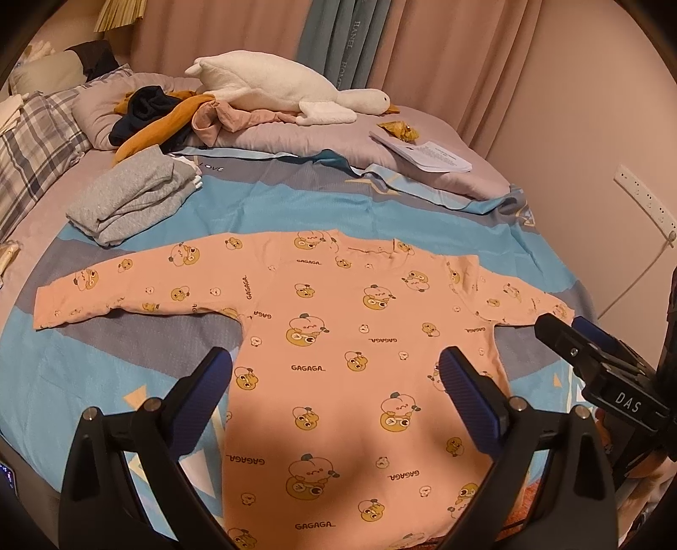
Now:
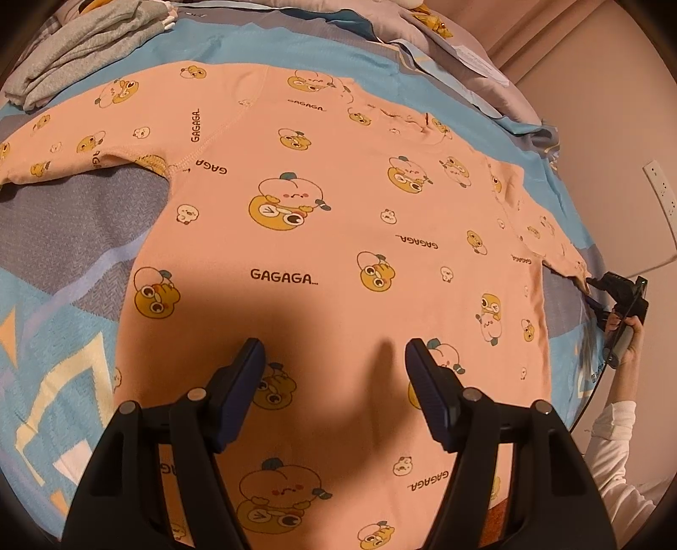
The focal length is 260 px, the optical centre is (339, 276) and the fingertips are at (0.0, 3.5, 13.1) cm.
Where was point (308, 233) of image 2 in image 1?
[318, 346]
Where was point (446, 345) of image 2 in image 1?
[404, 395]
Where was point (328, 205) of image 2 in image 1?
[327, 329]
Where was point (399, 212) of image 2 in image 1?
[370, 325]
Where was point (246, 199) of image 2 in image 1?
[283, 331]
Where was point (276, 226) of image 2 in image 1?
[301, 344]
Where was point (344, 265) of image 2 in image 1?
[337, 359]
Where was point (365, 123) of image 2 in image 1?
[347, 266]
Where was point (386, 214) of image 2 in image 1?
[362, 327]
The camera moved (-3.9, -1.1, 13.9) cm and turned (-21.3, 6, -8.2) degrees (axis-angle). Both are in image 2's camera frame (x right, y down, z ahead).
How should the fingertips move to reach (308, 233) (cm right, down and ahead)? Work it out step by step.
In image 1: (318, 346)
Lens distortion: small
With the camera's turn undone = (318, 346) rotated by (21.3, -6, 8.2) degrees = (288, 243)
Disparity in x = 288 − 308 = -20 px
Pixels from centre = 288 − 339 = -51 px
Depth = (focal length × move right − pixels from centre × move ahead) ÷ disparity = (260 × (-3.9) − (-51) × 13.9) ÷ (-20) = (-1014 − (-708.9)) ÷ (-20) = -305.1 ÷ (-20) = 15.3 cm
Right of the camera = (x − centre x) × depth ÷ focal length = (308 − 339) × 15.3 ÷ 260 = -1.8 cm
Down from the camera = (y − centre y) × depth ÷ focal length = (233 − 276) × 15.3 ÷ 260 = -2.5 cm
Offset = (right, down, depth) − fingertips = (-1.8, -2.5, 15.3) − (0.0, 3.5, 13.1) = (-1.8, -6.0, 2.2) cm
Between the fingers? no
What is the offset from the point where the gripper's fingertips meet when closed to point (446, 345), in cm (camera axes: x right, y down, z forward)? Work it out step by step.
In image 1: (404, 395)
Lens distortion: significant, but it mostly cancels in the depth
With the camera's turn undone = (404, 395) rotated by (21.3, -6, 8.2) degrees = (362, 295)
Disparity in x = 362 − 446 = -84 px
Pixels from centre = 362 − 339 = 23 px
Depth = (focal length × move right − pixels from centre × move ahead) ÷ disparity = (260 × (-3.9) − 23 × 13.9) ÷ (-84) = (-1014 − 319.7) ÷ (-84) = -1333.7 ÷ (-84) = 15.9 cm
Right of the camera ≈ 7.1 cm
Down from the camera ≈ 4.5 cm
Offset = (right, down, depth) − fingertips = (7.1, 4.5, 15.9) − (0.0, 3.5, 13.1) = (7.1, 1.0, 2.8) cm
Between the fingers? no
